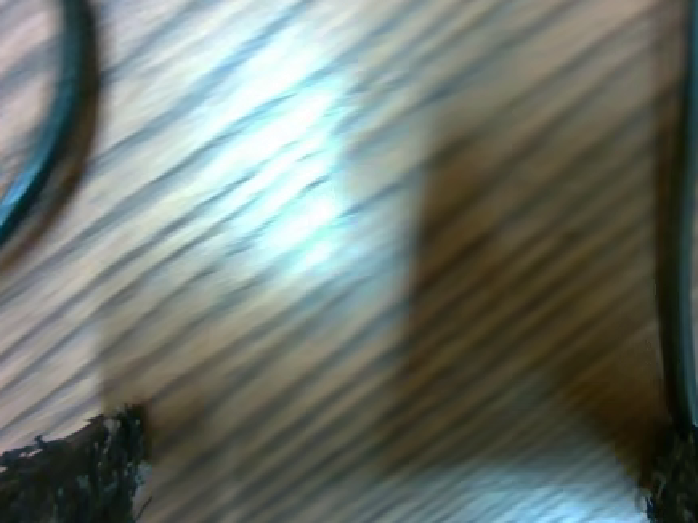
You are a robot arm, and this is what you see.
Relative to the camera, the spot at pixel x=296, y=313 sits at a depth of 0.10 metres.
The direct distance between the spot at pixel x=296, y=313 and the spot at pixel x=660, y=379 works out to 0.07 metres.
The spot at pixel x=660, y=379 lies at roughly 0.09 metres from the camera.
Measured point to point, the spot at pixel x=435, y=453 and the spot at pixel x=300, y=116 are 0.07 metres apart.
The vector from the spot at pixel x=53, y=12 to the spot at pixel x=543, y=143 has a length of 0.08 metres.
